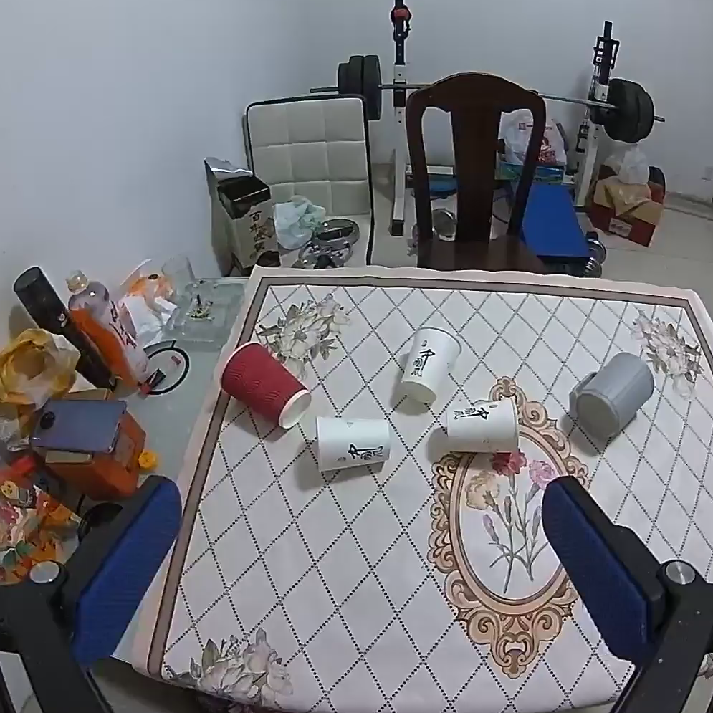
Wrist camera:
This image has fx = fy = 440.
### is a 10cm opening between the fingers too small for the white paper cup at <345, 444>?
A) No B) Yes
A

### Which way does the bottle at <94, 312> need to move, left or right, to be horizontally centred in the photo?
A) left B) right
B

### Moving the red ribbed cup at <254, 376> toward the bottle: is that a move to the left or to the right in this view?
A) right B) left
B

### Keeping the bottle where it is, which way must the white paper cup at <345, 444> be moved to reach it, right or left?
A) right B) left
B

### Please say whether the red ribbed cup at <254, 376> is too wide for gripper fingers that open to 4cm.
A) No B) Yes
B

### Looking at the picture, is the white paper cup at <345, 444> down or up from the bottle? Just say which.
A) up B) down
B

